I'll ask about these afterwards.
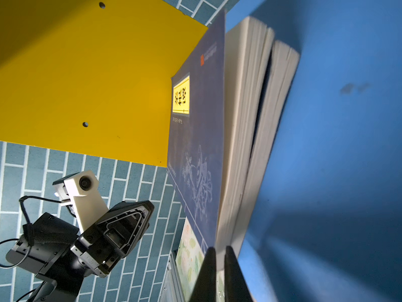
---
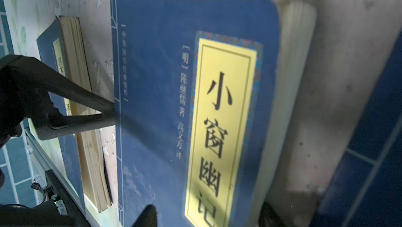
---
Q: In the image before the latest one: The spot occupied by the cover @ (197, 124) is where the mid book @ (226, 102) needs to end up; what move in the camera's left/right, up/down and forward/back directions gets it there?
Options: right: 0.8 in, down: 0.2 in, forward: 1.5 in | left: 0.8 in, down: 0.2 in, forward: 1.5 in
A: left: 0.8 in, down: 0.2 in, forward: 1.5 in
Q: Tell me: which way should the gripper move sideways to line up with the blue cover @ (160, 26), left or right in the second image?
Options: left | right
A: left
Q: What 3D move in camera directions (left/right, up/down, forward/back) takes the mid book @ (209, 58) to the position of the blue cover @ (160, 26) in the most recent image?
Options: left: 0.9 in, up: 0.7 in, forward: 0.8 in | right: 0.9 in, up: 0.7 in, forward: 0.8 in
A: left: 0.9 in, up: 0.7 in, forward: 0.8 in
